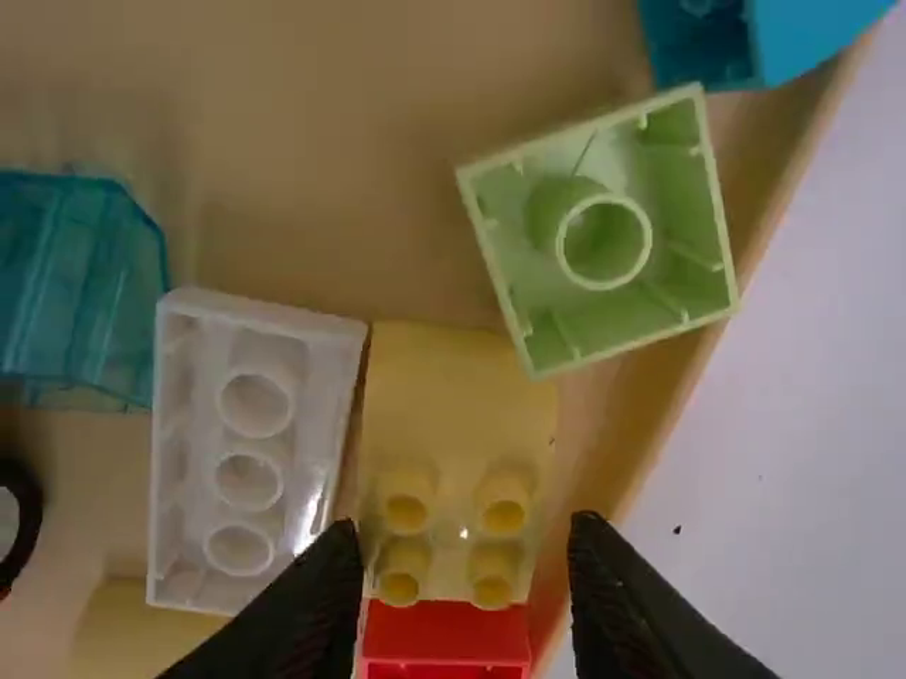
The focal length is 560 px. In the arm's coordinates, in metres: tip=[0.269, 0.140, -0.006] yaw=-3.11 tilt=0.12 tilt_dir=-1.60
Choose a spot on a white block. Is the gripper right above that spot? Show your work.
White block: at (248, 453)
Where the gripper would land: (468, 545)
Gap right in the picture ≈ -0.039 m
Gap up in the picture ≈ 0.013 m
Picture right, in the arm's axes = (cos(yaw), sin(yaw)) = (cos(-3.11), sin(-3.11)) = (-1.000, -0.032)
Picture up, in the arm's axes = (-sin(yaw), cos(yaw)) = (0.032, -1.000)
Move = gap right × picture right + gap up × picture up = -0.039 × (-1.000, -0.032) + 0.013 × (0.032, -1.000) = (0.039, -0.012) m
Goal = tip + move = (0.269, 0.140) + (0.039, -0.012) = (0.308, 0.128) m
Length of the move = √(0.039² + (-0.012)²) = 0.041 m
Lined up (within 0.02 m)? 0.041 ≥ 0.02, so no
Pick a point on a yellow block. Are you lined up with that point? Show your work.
Yellow block: at (453, 384)
Where the gripper would land: (468, 545)
Gap right in the picture ≈ -0.002 m
Gap up in the picture ≈ 0.029 m
Picture right, in the arm's axes = (cos(yaw), sin(yaw)) = (cos(-3.11), sin(-3.11)) = (-1.000, -0.032)
Picture up, in the arm's axes = (-sin(yaw), cos(yaw)) = (0.032, -1.000)
Move = gap right × picture right + gap up × picture up = -0.002 × (-1.000, -0.032) + 0.029 × (0.032, -1.000) = (0.003, -0.029) m
Goal = tip + move = (0.269, 0.140) + (0.003, -0.029) = (0.272, 0.111) m
Length of the move = √(0.003² + (-0.029)²) = 0.029 m
Lined up (within 0.02 m)? 0.029 ≥ 0.02, so no
